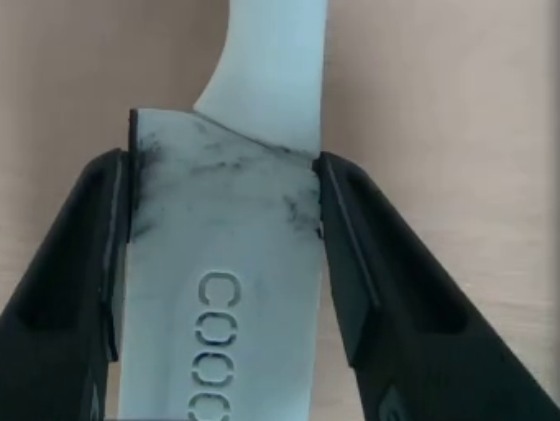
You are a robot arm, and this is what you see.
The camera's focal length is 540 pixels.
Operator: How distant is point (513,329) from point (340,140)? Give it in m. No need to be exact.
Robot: around 0.08 m
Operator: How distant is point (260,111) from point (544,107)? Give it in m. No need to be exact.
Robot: around 0.11 m
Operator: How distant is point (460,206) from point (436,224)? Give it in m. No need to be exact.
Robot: around 0.01 m
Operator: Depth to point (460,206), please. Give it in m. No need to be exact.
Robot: around 0.18 m
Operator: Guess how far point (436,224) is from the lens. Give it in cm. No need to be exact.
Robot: around 18 cm
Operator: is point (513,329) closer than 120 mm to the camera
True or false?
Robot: false
